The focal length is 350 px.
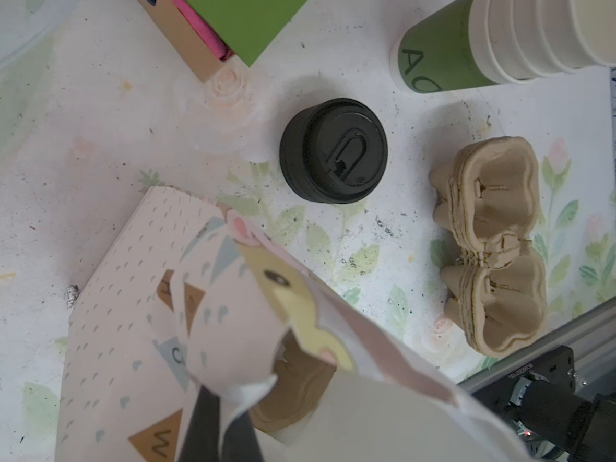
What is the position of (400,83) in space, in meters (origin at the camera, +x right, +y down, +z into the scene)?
(0.092, -0.147, 0.396)

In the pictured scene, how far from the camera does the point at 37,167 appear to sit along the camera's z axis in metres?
0.229

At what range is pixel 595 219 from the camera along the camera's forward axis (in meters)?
0.620

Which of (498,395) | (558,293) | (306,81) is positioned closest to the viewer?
(306,81)

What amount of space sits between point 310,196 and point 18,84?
0.845 ft

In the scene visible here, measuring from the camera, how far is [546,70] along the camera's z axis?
0.300 meters

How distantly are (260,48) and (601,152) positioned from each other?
56.0 centimetres

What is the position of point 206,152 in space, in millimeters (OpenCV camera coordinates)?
(-92, -67, 300)

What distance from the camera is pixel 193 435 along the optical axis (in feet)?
0.240

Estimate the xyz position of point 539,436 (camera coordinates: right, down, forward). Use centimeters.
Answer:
(26.0, 22.3, 51.8)

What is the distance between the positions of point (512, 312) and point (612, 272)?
0.281 m

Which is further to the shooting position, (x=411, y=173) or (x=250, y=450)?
(x=411, y=173)

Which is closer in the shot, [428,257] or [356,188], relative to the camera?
[356,188]

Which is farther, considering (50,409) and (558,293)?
(558,293)

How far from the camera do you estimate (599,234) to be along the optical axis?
630 mm

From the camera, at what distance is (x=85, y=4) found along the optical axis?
0.232m

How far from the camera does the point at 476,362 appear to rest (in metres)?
0.527

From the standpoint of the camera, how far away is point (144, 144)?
0.271m

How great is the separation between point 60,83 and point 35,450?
0.282 m

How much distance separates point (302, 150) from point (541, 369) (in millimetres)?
452

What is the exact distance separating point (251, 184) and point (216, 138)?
0.173ft

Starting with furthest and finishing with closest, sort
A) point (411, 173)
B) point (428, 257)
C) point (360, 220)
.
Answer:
point (428, 257) > point (411, 173) > point (360, 220)

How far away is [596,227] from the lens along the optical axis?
624 millimetres
